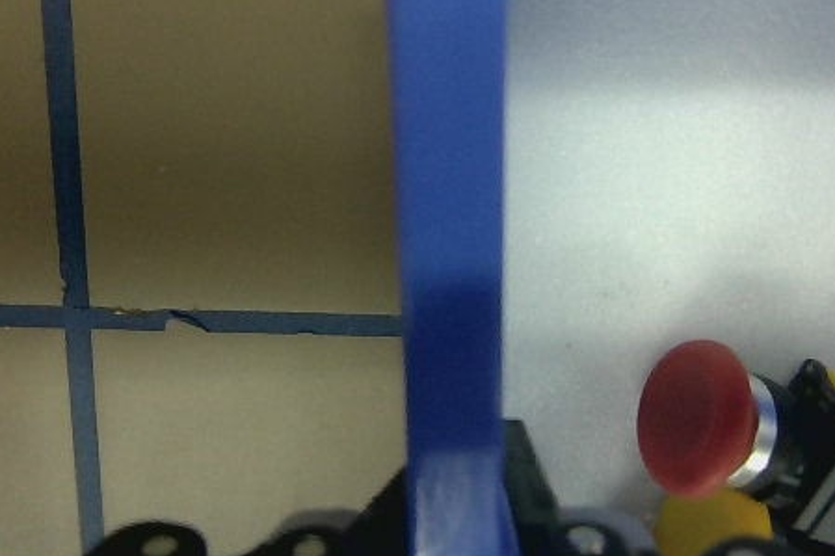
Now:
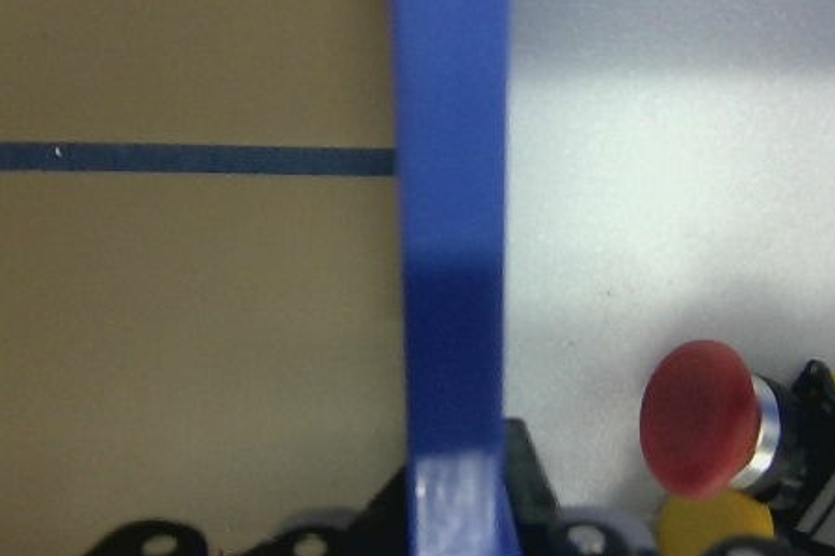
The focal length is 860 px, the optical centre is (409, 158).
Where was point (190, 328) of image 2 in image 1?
out of view
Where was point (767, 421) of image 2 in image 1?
moved
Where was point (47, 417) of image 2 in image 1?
out of view
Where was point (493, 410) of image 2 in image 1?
on the gripper
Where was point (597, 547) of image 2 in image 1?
on the gripper
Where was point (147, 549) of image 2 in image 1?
on the gripper
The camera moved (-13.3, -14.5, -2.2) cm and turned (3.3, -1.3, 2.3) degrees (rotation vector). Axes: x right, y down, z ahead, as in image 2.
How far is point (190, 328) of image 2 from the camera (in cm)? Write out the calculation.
In image 1: out of view, so can't triangulate
Depth ≈ 30.2 cm
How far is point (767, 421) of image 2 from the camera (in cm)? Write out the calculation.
In image 1: it moved, so can't triangulate
Depth ≈ 28.8 cm
